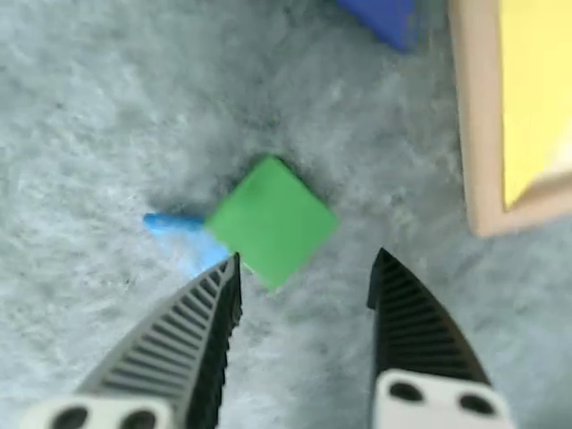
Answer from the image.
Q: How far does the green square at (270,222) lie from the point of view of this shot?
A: approx. 5.9 inches
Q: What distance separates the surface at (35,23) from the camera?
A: approx. 4.6 inches
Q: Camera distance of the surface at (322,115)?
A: approx. 5.4 inches
